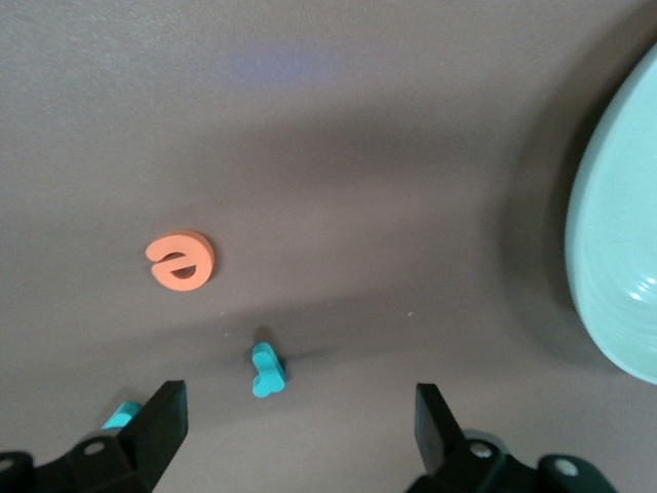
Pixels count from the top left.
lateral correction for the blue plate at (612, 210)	14.0 cm right
